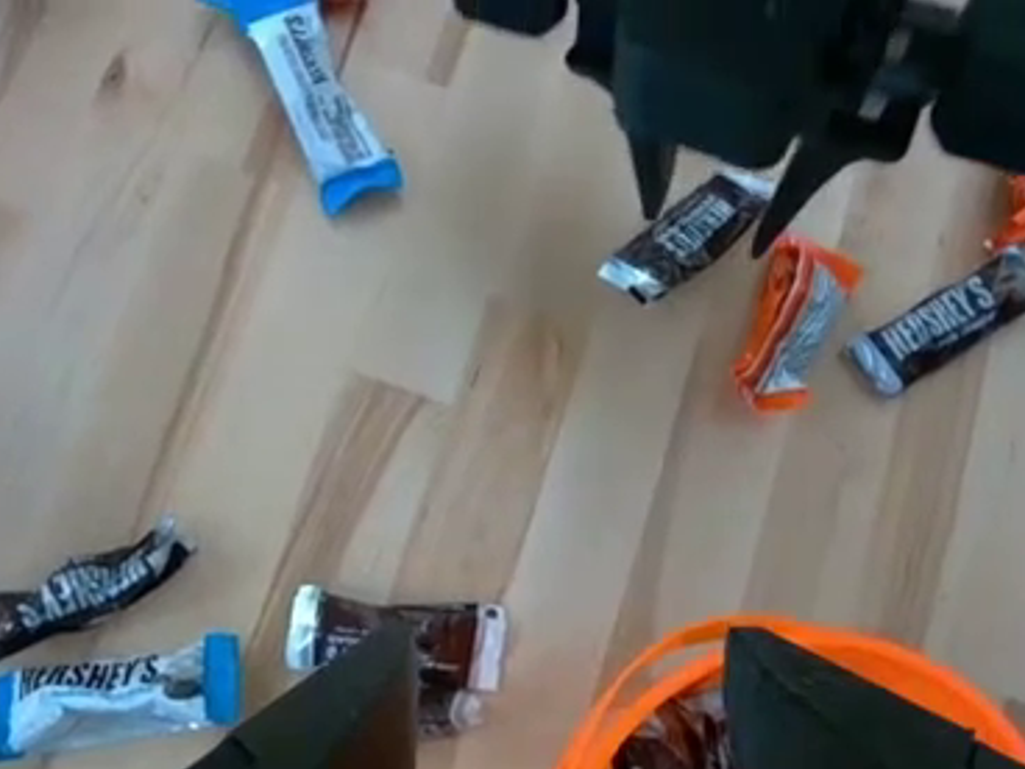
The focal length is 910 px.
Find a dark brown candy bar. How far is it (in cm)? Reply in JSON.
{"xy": [104, 580], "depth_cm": 32.0}
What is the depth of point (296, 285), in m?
0.356
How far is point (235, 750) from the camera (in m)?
0.072
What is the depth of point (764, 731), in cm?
9.3
